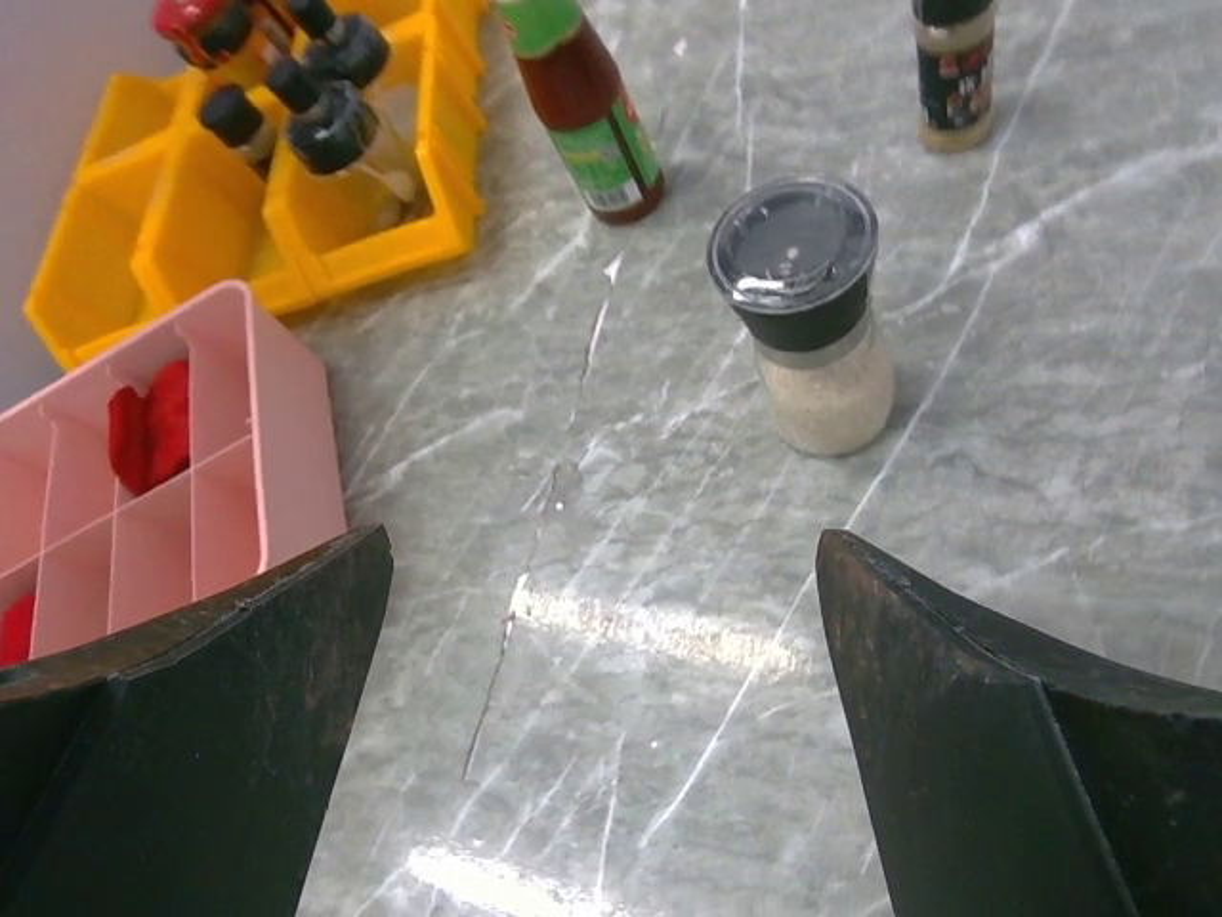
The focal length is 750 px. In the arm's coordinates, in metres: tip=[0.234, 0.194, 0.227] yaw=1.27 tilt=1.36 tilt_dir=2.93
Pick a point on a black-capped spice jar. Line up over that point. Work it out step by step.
Black-capped spice jar: at (795, 247)
Spot straight below the gripper: (806, 705)
Offset right in the image ≈ 0.035 m
Offset up in the image ≈ 0.138 m
Image right, in the arm's axes = (cos(yaw), sin(yaw)) = (cos(1.27), sin(1.27)) = (0.296, 0.955)
Image up, in the arm's axes = (-sin(yaw), cos(yaw)) = (-0.955, 0.296)
Move = offset right · image right + offset up · image up = 0.035 · (0.296, 0.955) + 0.138 · (-0.955, 0.296) = (-0.121, 0.074) m
Goal = tip + move = (0.234, 0.194) + (-0.121, 0.074) = (0.113, 0.268) m
Distance to move = √((-0.121)² + 0.074²) = 0.142 m
Lined up already (within 0.02 m)? 0.142 ≥ 0.02, so no
